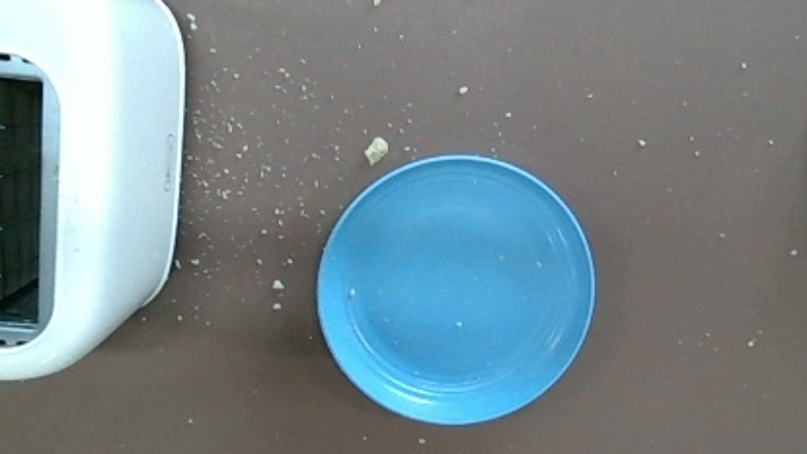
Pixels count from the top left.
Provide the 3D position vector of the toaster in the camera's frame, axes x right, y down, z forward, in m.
(-0.168, -0.071, 0.365)
